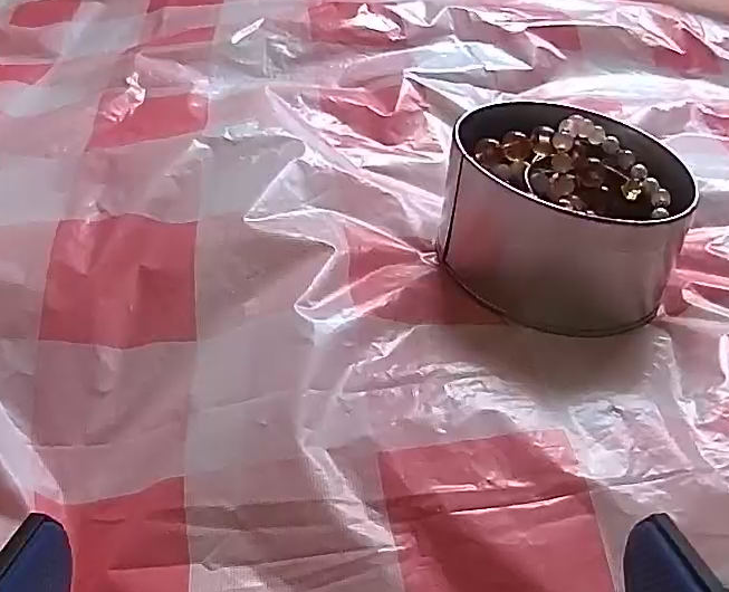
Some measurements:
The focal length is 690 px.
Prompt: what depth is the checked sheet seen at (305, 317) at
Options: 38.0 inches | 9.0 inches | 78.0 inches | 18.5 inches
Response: 9.0 inches

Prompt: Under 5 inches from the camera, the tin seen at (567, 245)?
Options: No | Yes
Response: No

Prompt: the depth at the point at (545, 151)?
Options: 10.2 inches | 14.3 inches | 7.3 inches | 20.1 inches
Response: 10.2 inches

